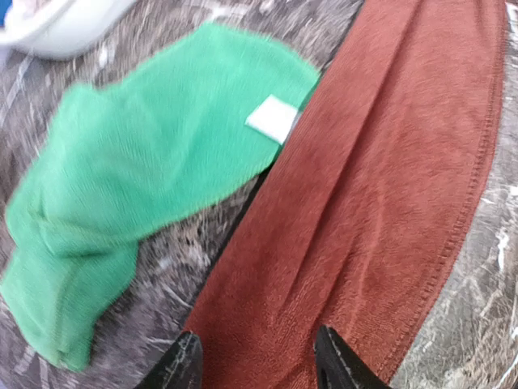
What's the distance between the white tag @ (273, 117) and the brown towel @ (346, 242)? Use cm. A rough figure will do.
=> Roughly 9 cm
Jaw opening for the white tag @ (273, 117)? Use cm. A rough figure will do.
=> Roughly 3 cm
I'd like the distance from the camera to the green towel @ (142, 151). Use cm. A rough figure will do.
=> Roughly 16 cm
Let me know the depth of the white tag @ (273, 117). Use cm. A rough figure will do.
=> Roughly 18 cm
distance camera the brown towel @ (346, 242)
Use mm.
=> Roughly 155 mm
